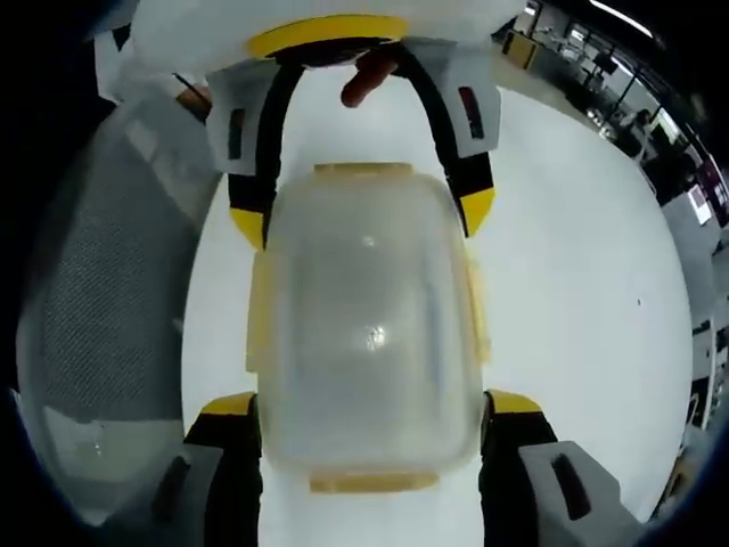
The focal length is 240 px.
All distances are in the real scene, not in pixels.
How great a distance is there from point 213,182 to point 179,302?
151 mm

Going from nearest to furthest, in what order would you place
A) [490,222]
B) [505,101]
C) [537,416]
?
[537,416] < [490,222] < [505,101]

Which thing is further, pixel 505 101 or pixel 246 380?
pixel 505 101

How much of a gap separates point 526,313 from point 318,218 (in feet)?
0.636

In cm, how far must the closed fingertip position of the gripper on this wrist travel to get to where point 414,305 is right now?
4.4

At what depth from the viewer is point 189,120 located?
0.606 feet

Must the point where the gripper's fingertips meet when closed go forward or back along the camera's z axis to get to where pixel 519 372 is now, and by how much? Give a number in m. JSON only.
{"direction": "forward", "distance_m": 0.041}

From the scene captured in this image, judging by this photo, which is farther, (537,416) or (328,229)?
(328,229)

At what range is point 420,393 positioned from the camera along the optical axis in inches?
4.41

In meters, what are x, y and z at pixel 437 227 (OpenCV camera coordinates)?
(0.044, -0.033, 0.143)

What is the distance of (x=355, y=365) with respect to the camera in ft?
0.383

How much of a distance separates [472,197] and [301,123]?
265 mm

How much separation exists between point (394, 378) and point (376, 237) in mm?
79

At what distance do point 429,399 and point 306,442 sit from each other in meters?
0.067

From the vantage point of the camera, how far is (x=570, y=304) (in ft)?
0.620

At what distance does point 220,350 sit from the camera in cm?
17.1

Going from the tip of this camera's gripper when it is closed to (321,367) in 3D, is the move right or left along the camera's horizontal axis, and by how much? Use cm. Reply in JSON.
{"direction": "left", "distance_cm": 3.5}

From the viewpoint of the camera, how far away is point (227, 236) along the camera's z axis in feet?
0.672

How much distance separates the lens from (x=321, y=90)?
29.6cm

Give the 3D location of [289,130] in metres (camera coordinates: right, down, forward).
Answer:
(-0.101, -0.195, 0.257)

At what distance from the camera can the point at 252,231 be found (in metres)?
0.129

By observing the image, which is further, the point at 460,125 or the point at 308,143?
the point at 308,143

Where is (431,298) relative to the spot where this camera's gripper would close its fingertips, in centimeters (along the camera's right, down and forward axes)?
(2.3, -4.6, 0.2)

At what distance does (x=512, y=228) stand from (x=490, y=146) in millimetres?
161

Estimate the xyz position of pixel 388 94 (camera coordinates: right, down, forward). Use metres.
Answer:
(0.033, -0.291, 0.292)

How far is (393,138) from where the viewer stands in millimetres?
251

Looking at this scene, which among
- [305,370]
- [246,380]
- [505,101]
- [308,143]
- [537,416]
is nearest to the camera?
[537,416]
